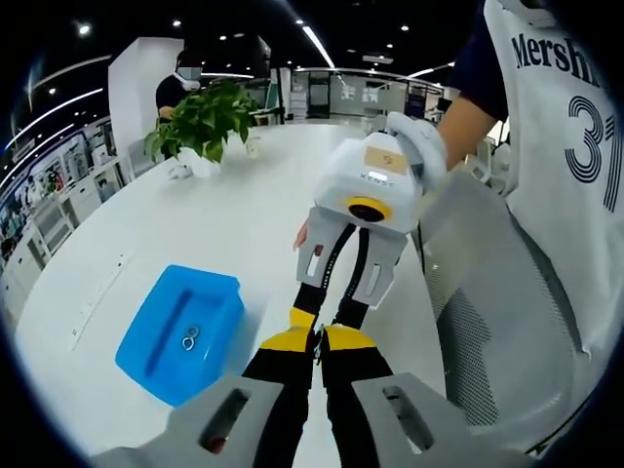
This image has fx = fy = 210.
[request] What's the depth to the container near (180, 331)? Roughly is fine.
[reply] 0.21 m
[request] What's the depth to the potted plant near (205, 117)? Roughly is fine.
[reply] 0.45 m
[request] What's the depth to the spot at pixel (310, 181)? Roughly is fine.
[reply] 0.57 m
[request] What's the depth to the spot at pixel (415, 130)? Roughly is fine.
[reply] 0.11 m
[request] What's the depth to the spot at pixel (214, 301)? Roughly is fine.
[reply] 0.25 m
[request] What's the depth to the spot at pixel (225, 247)? Roughly is fine.
[reply] 0.35 m
[request] Between the spot at pixel (303, 293) and the spot at pixel (379, 202), which is at greater depth?
[reply] the spot at pixel (303, 293)
